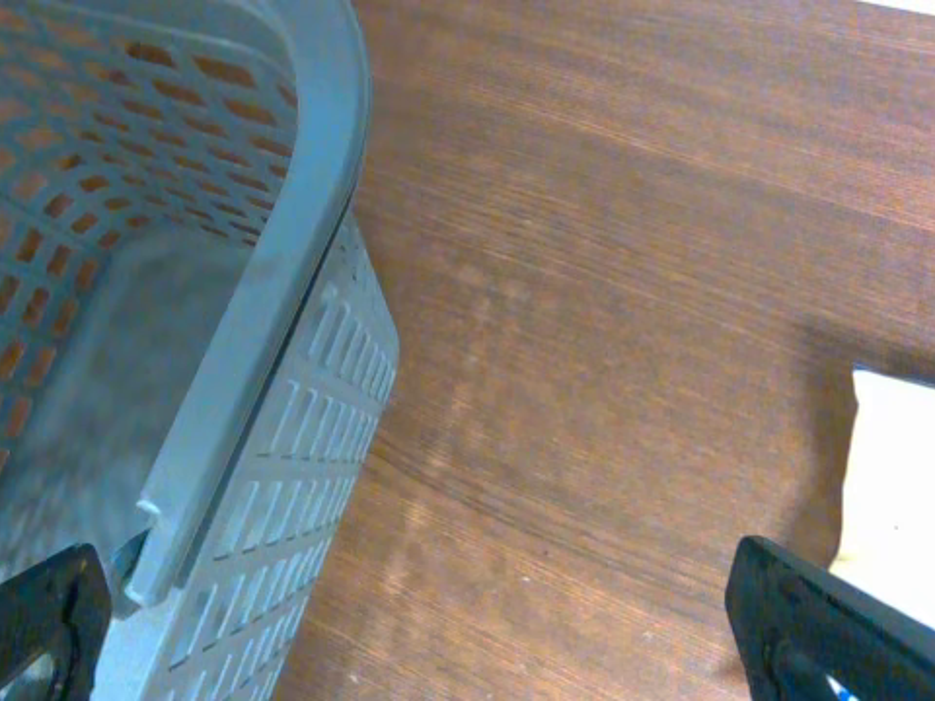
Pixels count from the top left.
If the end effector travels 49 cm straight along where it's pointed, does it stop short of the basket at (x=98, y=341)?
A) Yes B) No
B)
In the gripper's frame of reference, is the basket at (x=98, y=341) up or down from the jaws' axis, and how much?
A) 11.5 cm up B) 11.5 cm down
B)
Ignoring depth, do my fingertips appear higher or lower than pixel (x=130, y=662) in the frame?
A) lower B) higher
B)
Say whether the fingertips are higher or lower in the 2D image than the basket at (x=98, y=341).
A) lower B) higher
A)
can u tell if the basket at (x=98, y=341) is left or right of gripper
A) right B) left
B)
